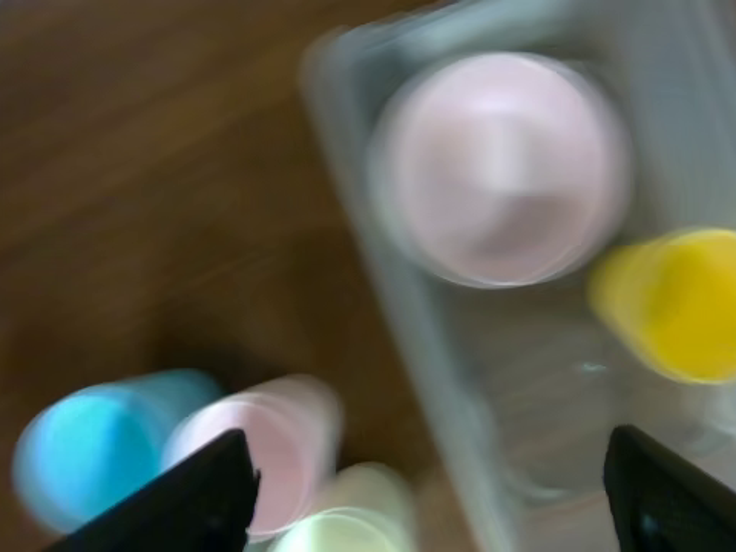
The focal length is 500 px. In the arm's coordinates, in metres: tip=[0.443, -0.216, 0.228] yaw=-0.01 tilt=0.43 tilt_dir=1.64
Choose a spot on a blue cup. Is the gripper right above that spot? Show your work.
Blue cup: at (91, 443)
Spot straight below the gripper: (448, 318)
Gap right in the picture ≈ -0.193 m
Gap up in the picture ≈ -0.065 m
Picture right, in the arm's axes = (cos(yaw), sin(yaw)) = (cos(-0.01), sin(-0.01)) = (1.000, -0.010)
Picture up, in the arm's axes = (-sin(yaw), cos(yaw)) = (0.010, 1.000)
Move = gap right * picture right + gap up * picture up = -0.193 * (1.000, -0.010) + (-0.065) * (0.010, 1.000) = (-0.194, -0.063) m
New position = tip + move = (0.443, -0.216) + (-0.194, -0.063) = (0.249, -0.279) m
Length of the move = sqrt((-0.194)^2 + (-0.063)^2) = 0.204 m
Lined up (within 0.02 m)? 0.204 >= 0.02, so no
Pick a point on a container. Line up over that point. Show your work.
Container: at (531, 381)
Spot straight below the gripper: (448, 318)
Gap right in the picture ≈ 0.056 m
Gap up in the picture ≈ -0.040 m
Picture right, in the arm's axes = (cos(yaw), sin(yaw)) = (cos(-0.01), sin(-0.01)) = (1.000, -0.010)
Picture up, in the arm's axes = (-sin(yaw), cos(yaw)) = (0.010, 1.000)
Move = gap right * picture right + gap up * picture up = 0.056 * (1.000, -0.010) + (-0.040) * (0.010, 1.000) = (0.056, -0.041) m
New position = tip + move = (0.443, -0.216) + (0.056, -0.041) = (0.499, -0.257) m
Length of the move = sqrt(0.056^2 + (-0.041)^2) = 0.069 m
Lined up to begin with (within 0.02 m)? 0.069 >= 0.02, so no
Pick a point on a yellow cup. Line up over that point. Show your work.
Yellow cup: at (690, 293)
Spot straight below the gripper: (448, 318)
Gap right in the picture ≈ 0.115 m
Gap up in the picture ≈ 0.024 m
Picture right, in the arm's axes = (cos(yaw), sin(yaw)) = (cos(-0.01), sin(-0.01)) = (1.000, -0.010)
Picture up, in the arm's axes = (-sin(yaw), cos(yaw)) = (0.010, 1.000)
Move = gap right * picture right + gap up * picture up = 0.115 * (1.000, -0.010) + 0.024 * (0.010, 1.000) = (0.115, 0.023) m
New position = tip + move = (0.443, -0.216) + (0.115, 0.023) = (0.558, -0.193) m
Length of the move = sqrt(0.115^2 + 0.023^2) = 0.117 m
Lined up to begin with (within 0.02 m)? 0.117 >= 0.02, so no
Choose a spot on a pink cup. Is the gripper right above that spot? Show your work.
Pink cup: at (285, 411)
Spot straight below the gripper: (448, 318)
Gap right in the picture ≈ -0.087 m
Gap up in the picture ≈ -0.045 m
Picture right, in the arm's axes = (cos(yaw), sin(yaw)) = (cos(-0.01), sin(-0.01)) = (1.000, -0.010)
Picture up, in the arm's axes = (-sin(yaw), cos(yaw)) = (0.010, 1.000)
Move = gap right * picture right + gap up * picture up = -0.087 * (1.000, -0.010) + (-0.045) * (0.010, 1.000) = (-0.087, -0.044) m
New position = tip + move = (0.443, -0.216) + (-0.087, -0.044) = (0.356, -0.260) m
Length of the move = sqrt((-0.087)^2 + (-0.044)^2) = 0.097 m
Lined up (within 0.02 m)? 0.097 >= 0.02, so no
